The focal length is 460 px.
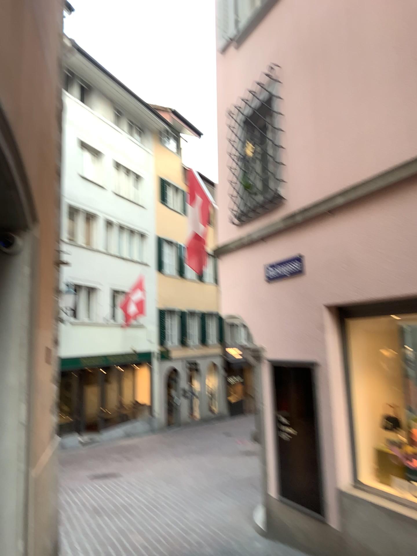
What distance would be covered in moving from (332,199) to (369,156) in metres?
0.56

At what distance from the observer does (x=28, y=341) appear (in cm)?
311

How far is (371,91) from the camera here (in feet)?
13.7

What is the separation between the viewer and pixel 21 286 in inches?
123

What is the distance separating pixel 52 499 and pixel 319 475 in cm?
261

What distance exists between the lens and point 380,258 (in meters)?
4.04

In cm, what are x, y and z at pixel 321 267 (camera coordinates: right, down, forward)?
(115, -10, 477)

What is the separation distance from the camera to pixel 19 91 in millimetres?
2598

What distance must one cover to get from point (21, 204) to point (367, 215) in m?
2.91

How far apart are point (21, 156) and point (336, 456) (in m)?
3.82

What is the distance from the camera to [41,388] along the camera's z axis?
3.51 meters

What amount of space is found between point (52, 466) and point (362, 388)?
308 cm

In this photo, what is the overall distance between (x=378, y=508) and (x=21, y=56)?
4.38 metres

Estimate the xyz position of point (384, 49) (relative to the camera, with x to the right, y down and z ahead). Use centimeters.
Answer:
(152, -197, 404)

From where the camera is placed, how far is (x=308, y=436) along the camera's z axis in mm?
4992

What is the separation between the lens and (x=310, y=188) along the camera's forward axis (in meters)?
4.94

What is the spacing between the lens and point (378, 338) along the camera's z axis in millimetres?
4812

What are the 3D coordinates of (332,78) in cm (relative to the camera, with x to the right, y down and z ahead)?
(125, -201, 470)
